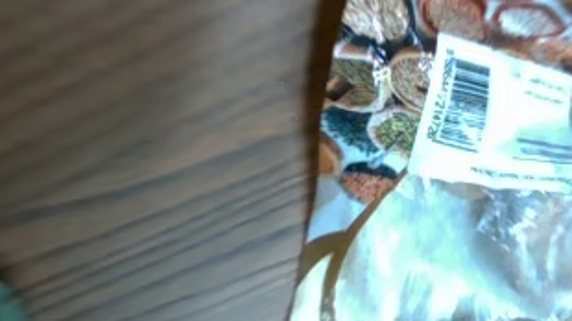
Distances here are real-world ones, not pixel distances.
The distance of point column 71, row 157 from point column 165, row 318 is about 5.9 cm.
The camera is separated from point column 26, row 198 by 17.3 cm.
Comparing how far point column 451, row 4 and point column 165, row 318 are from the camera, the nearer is point column 451, row 4.
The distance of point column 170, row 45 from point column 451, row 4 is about 7.6 cm.
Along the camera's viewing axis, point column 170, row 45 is 16.8 cm out.
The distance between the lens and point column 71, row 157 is 17.2 cm.
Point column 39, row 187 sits 17.3 cm from the camera.
